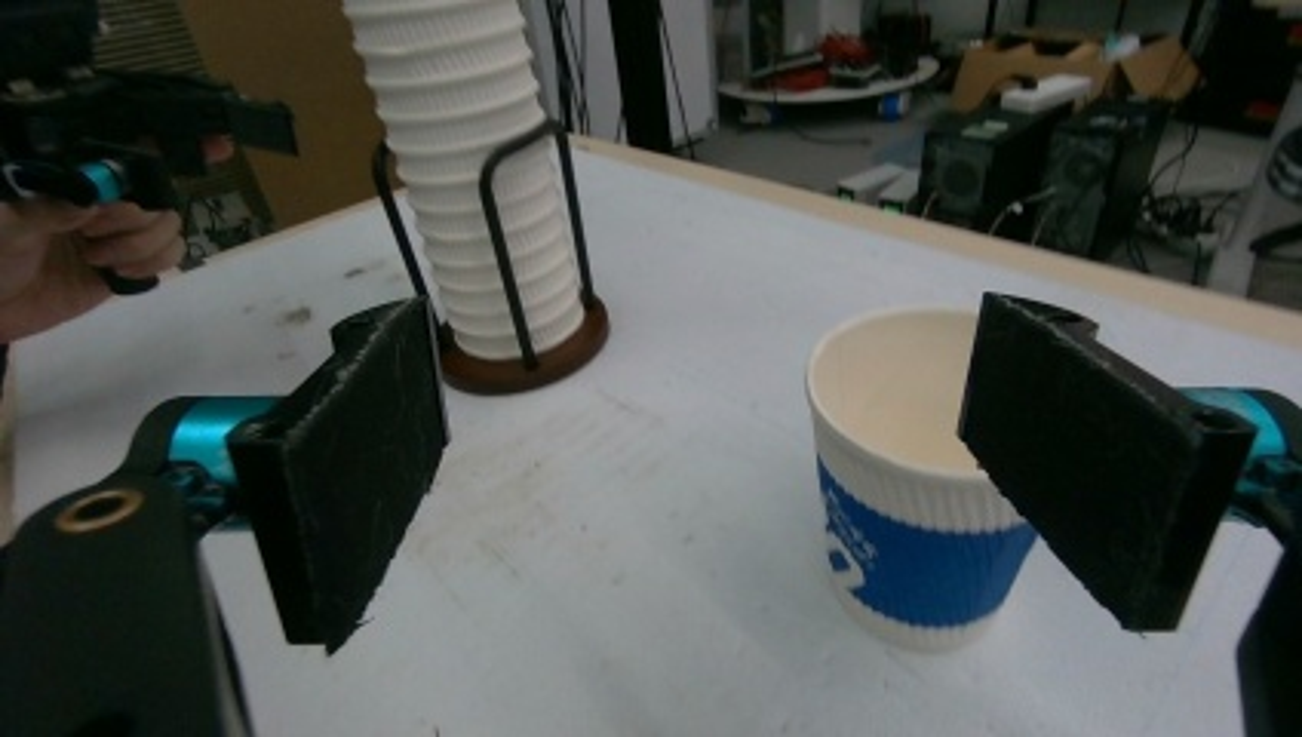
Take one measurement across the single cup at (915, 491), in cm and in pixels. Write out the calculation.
Actual size ~ 10.7 cm
Opposite edges: (869, 318), (956, 642)
Size in pixels = sqrt((956 - 869)**2 + (642 - 318)**2) = 335 px
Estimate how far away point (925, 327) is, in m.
0.215
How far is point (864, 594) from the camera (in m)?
0.215
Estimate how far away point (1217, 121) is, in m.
2.263
